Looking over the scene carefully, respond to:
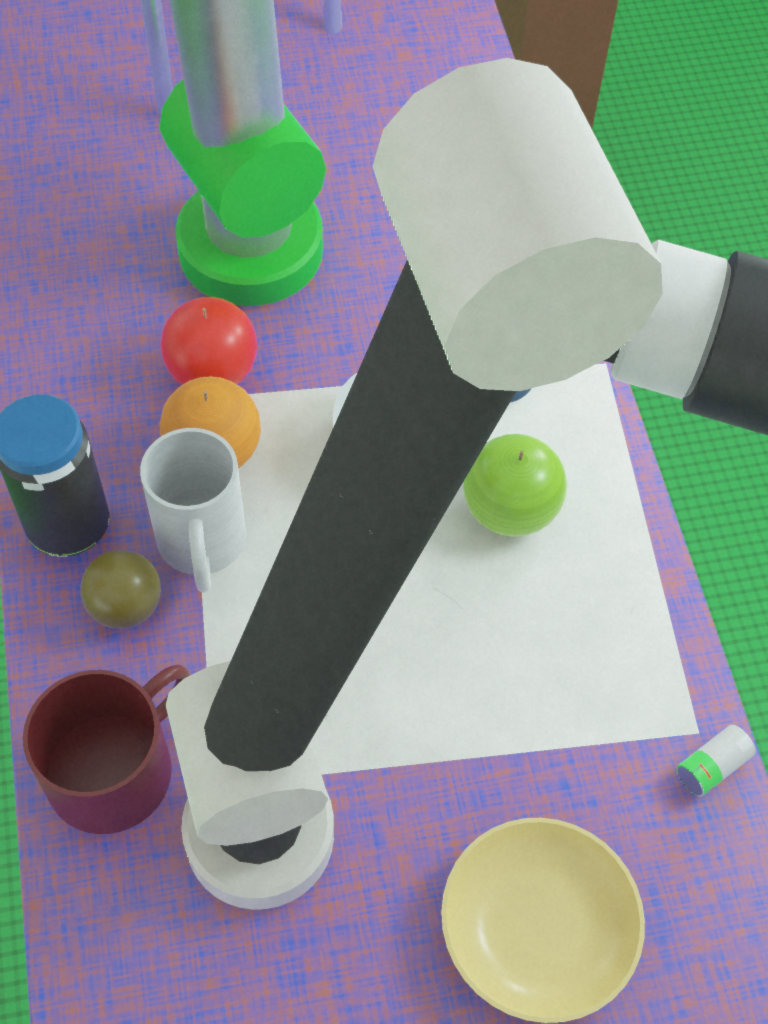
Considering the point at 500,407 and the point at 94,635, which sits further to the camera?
the point at 94,635

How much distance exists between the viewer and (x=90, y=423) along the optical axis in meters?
1.110

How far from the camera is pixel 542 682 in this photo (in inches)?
39.57

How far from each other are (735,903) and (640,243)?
61.6 centimetres

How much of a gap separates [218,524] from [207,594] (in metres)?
0.069

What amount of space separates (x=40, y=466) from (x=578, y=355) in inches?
21.60

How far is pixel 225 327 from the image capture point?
1.078 metres

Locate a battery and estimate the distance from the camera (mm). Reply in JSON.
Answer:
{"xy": [716, 760], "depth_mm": 951}

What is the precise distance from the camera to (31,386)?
3.698 feet

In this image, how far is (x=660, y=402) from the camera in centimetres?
228.3

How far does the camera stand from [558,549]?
106.2 cm

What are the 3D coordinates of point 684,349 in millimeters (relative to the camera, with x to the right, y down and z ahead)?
(144, -78, 668)

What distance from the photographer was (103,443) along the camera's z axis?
43.34 inches

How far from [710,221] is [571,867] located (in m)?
1.790

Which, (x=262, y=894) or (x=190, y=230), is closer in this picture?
(x=262, y=894)

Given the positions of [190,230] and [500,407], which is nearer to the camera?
[500,407]

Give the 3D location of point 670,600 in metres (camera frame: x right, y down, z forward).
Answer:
(0.213, 0.066, 1.042)

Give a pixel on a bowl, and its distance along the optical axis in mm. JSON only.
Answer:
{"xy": [543, 920], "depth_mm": 915}

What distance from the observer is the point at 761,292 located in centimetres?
66.0
